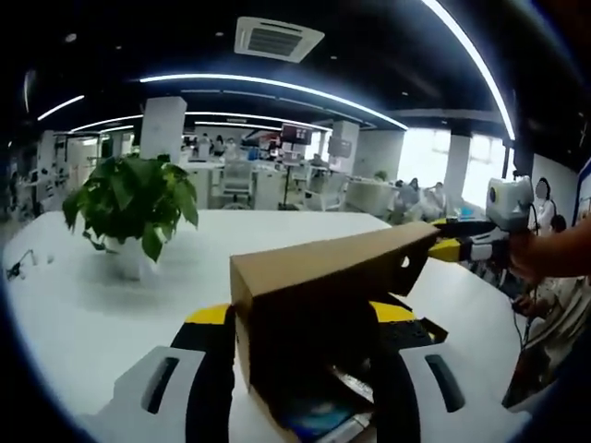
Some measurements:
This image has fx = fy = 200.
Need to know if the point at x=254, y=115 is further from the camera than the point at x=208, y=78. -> Yes.
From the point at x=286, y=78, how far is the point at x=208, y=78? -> Roughly 1.81 meters.
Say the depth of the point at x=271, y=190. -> Roughly 3.11 meters.
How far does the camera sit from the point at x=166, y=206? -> Roughly 0.35 meters.
